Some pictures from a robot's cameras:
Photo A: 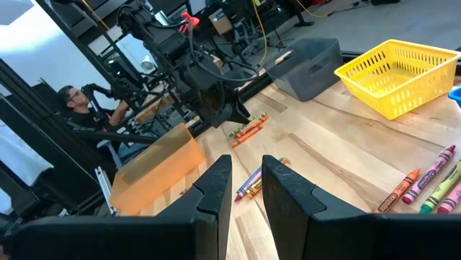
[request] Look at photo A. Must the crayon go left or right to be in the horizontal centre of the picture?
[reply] Left.
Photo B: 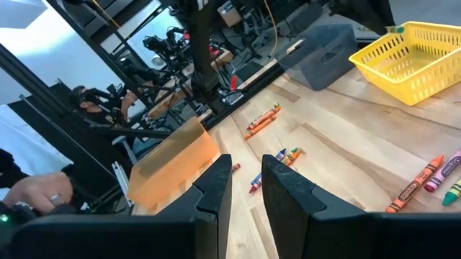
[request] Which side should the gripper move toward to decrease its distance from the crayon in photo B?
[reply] Right.
